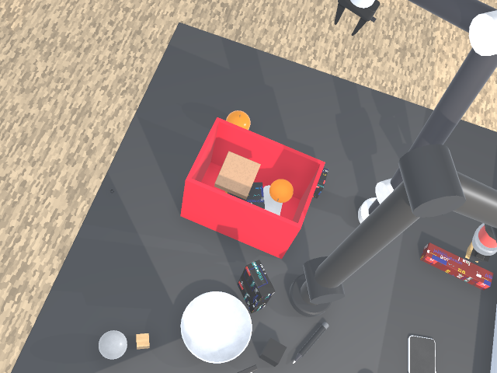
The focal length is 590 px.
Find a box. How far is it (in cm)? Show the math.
Pixel: (457, 266)
Opposite edges: (423, 250), (490, 282)
Size in pixels = √((490 - 423)² + (282 - 250)²) = 74 px
Physical size ≈ 20.3 cm
Depth = focal length × physical size / size in pixels = 590 × 20.3 / 74 = 161.9 cm
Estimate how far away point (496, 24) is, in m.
1.020
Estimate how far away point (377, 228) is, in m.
1.098
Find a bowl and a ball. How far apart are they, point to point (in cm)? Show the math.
Bowl: pixel (216, 327), depth ≈ 148.6 cm
Ball: pixel (112, 344), depth ≈ 136.9 cm
Difference across the image ≈ 23.4 cm
Depth difference = 148.6 - 136.9 = 11.7 cm
Straight-line distance = √(difference across the image² + depth difference²) = √(23.4² + 11.7²) = 26.2 cm
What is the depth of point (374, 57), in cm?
289.8
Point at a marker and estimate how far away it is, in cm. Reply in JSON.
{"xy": [311, 341], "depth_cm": 149.7}
